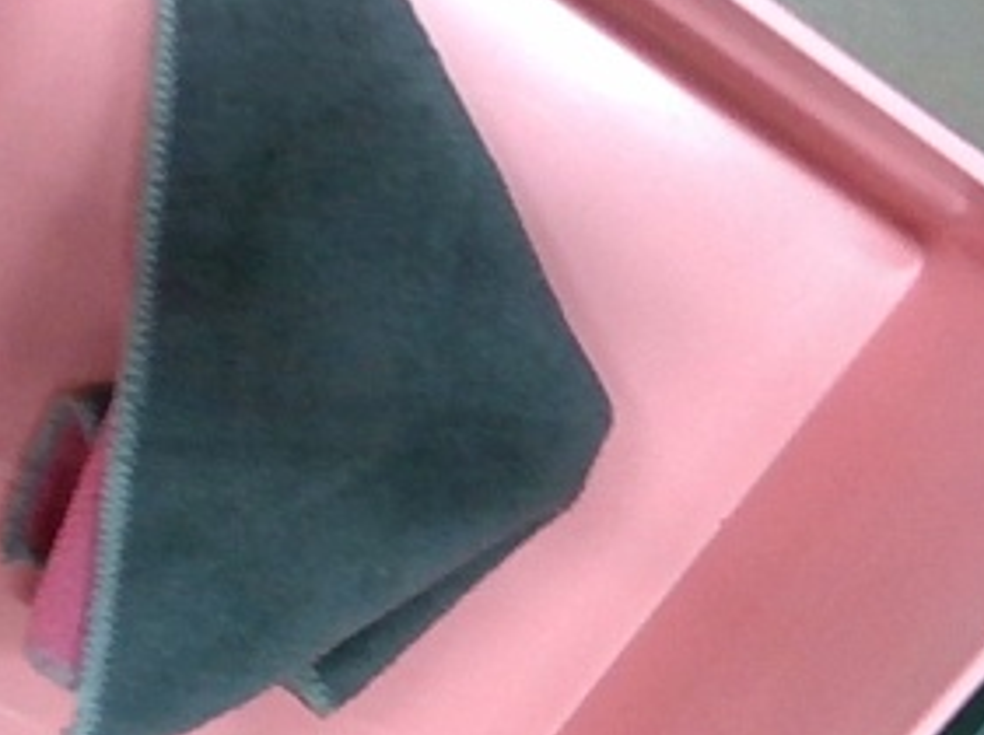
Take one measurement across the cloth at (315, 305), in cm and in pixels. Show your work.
True span ≈ 10.6 cm
Opposite edges: (139, 278), (578, 347)
Apparent span = √((578 − 139)² + (347 − 278)²) = 444 px
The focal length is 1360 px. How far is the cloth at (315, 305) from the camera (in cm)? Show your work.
Distance = focal length × true span / apparent span = 1360 × 10.6 / 444 = 32.5 cm
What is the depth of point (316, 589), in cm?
32.3
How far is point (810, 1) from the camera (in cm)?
31.4
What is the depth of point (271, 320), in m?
0.305
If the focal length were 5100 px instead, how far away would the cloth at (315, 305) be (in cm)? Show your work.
Distance = focal length × true span / apparent span = 5100 × 10.6 / 444 = 121.8 cm
